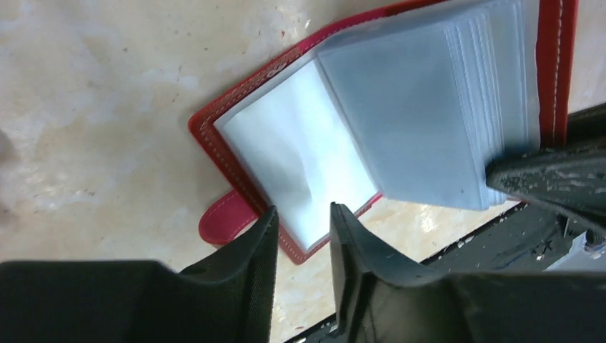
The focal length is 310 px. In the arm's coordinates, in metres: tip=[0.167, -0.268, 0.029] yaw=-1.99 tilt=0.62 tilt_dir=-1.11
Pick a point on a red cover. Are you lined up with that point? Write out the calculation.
Red cover: pixel (234, 211)
Where the gripper would land if lowered vertically: (297, 199)
Gap right in the picture ≈ -0.032 m
Gap up in the picture ≈ -0.002 m
Picture right, in the arm's axes = (cos(yaw), sin(yaw)) = (cos(-1.99), sin(-1.99)) = (-0.407, -0.913)
Picture up, in the arm's axes = (-sin(yaw), cos(yaw)) = (0.913, -0.407)
Move = gap right · picture right + gap up · picture up = -0.032 · (-0.407, -0.913) + (-0.002) · (0.913, -0.407) = (0.011, 0.030) m
Target = tip + move = (0.167, -0.268) + (0.011, 0.030) = (0.178, -0.238) m
Length of the move = √(0.011² + 0.030²) = 0.032 m
Lined up (within 0.02 m)? 0.032 ≥ 0.02, so no
